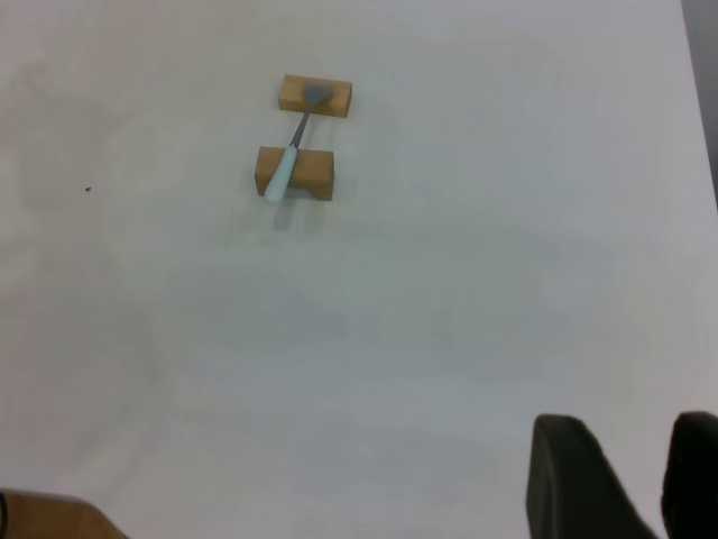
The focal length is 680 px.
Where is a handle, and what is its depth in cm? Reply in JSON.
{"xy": [275, 191], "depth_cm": 51.6}
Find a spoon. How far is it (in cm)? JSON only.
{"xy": [315, 94], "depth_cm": 57.7}
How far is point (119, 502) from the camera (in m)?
0.434
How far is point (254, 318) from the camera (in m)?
0.497
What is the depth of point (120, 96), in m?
0.587
